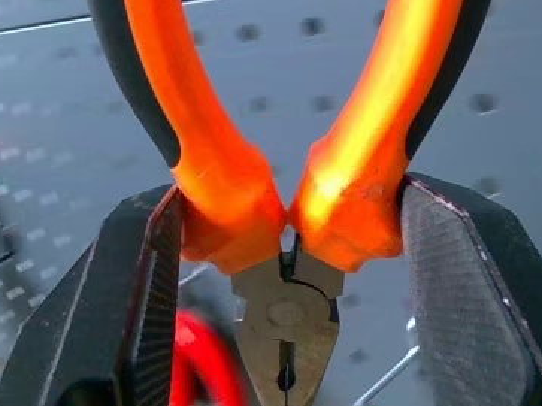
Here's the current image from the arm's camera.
From this vantage point, how far off is the spot at (475,326)? Answer in a sentence. Answer: The spot at (475,326) sits about 7.2 centimeters away.
From this vantage point, how far off is the spot at (23,187)? Answer in a sentence. Answer: The spot at (23,187) sits about 33.8 centimeters away.
From this vantage point, how far off is the spot at (2,163)? Answer in a sentence. Answer: The spot at (2,163) sits about 34.0 centimeters away.
